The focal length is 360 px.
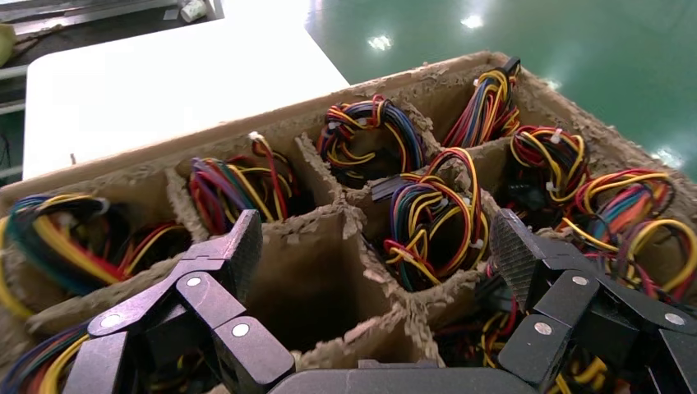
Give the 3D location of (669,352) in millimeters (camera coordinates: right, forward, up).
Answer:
(72, 80, -34)

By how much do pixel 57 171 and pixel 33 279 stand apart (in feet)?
0.232

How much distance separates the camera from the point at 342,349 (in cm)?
18.7

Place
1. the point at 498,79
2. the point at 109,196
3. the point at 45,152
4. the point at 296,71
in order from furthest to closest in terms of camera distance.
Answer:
the point at 296,71 > the point at 45,152 > the point at 498,79 > the point at 109,196

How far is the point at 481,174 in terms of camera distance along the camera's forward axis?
290mm

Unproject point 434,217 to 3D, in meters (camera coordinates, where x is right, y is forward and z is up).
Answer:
(0.056, 0.240, -0.011)

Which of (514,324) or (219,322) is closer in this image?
(219,322)

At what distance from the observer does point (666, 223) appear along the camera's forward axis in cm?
17.6

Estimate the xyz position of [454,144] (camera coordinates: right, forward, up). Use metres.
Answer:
(0.087, 0.301, 0.048)

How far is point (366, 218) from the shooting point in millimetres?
245

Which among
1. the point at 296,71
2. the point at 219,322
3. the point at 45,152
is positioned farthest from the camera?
the point at 296,71

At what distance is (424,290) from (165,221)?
0.622 feet

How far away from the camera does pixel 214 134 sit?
25.8 cm

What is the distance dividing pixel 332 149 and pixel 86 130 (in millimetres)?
579

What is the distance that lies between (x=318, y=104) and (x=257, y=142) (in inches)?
2.68

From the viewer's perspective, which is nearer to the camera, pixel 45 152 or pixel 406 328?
pixel 406 328

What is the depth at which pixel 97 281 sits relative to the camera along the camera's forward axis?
199mm

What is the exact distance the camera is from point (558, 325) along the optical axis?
8.3 cm

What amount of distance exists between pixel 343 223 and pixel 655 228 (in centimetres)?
17.1

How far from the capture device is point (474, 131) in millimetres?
291

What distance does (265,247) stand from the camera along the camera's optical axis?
9.15 inches

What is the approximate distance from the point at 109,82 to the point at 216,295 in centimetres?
82.2

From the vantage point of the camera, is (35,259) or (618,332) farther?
(35,259)
